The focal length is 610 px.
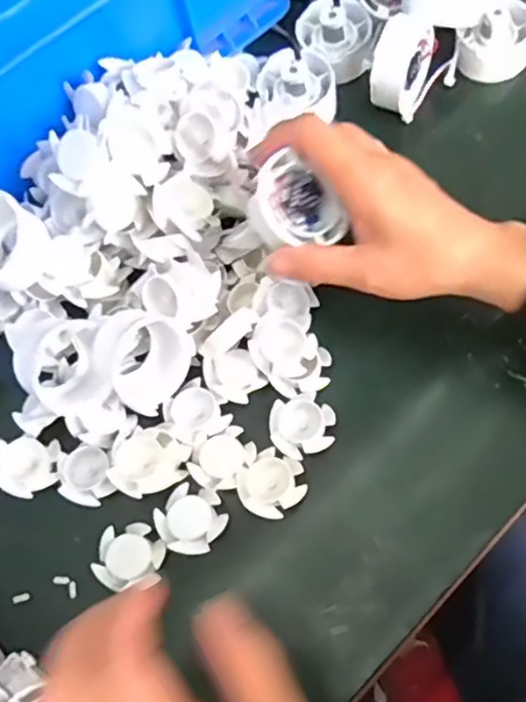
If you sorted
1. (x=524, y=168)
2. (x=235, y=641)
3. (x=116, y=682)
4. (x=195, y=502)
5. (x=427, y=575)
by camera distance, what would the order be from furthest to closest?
(x=524, y=168) → (x=195, y=502) → (x=427, y=575) → (x=235, y=641) → (x=116, y=682)

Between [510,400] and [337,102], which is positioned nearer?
[510,400]

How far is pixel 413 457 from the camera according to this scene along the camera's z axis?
1.171 ft

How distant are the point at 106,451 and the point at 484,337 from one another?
0.249 metres

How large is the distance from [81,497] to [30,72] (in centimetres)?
26.3

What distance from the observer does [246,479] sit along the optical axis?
359 mm

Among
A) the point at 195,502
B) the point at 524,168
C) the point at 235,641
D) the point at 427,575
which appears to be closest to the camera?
the point at 235,641

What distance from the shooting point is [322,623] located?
32.7cm

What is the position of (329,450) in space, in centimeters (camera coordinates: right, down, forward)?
(4.2, 6.3, 37.0)

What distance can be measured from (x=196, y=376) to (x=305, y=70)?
0.769 ft

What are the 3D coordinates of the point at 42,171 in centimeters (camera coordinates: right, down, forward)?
(-14.1, -11.1, 45.6)

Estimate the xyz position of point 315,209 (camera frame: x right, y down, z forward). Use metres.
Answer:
(0.032, -0.076, 0.364)

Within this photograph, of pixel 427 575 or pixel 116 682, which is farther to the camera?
pixel 427 575

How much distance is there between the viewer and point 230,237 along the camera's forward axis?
1.422 ft

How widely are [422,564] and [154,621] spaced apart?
0.174 metres

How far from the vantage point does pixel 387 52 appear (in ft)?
1.470

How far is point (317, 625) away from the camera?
0.328 metres

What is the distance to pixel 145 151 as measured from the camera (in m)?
0.411

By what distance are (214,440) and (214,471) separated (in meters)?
0.020

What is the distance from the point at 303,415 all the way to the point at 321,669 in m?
0.153

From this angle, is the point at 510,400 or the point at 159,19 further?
the point at 159,19

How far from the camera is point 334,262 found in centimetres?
34.6

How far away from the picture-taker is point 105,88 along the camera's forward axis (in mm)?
440
